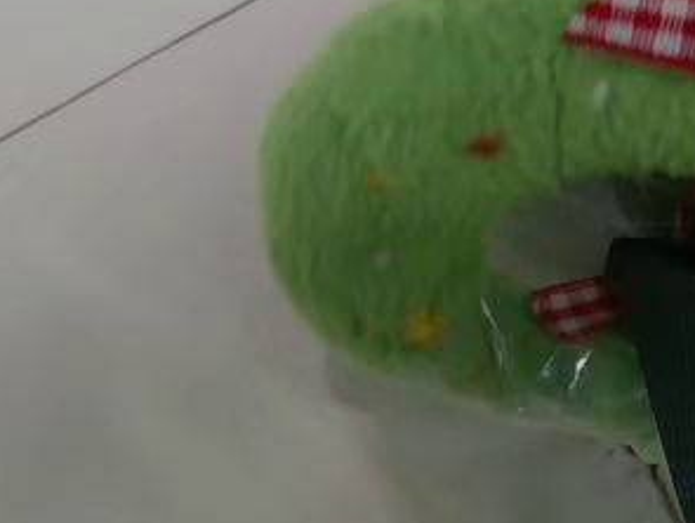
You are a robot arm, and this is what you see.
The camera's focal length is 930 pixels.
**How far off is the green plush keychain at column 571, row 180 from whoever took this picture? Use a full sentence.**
From the lens, the green plush keychain at column 571, row 180 is about 3.6 inches away.

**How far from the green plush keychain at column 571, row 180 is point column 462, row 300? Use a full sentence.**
Measured point to point, point column 462, row 300 and the green plush keychain at column 571, row 180 are 0.7 inches apart.

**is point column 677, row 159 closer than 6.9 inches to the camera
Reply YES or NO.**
YES.

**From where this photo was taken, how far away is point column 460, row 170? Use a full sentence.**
Along the camera's viewing axis, point column 460, row 170 is 3.6 inches out.

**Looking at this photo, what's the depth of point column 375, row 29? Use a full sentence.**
Point column 375, row 29 has a depth from the camera of 3.7 inches.

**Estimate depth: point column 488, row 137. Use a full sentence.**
Point column 488, row 137 appears at a camera distance of 3.6 inches.

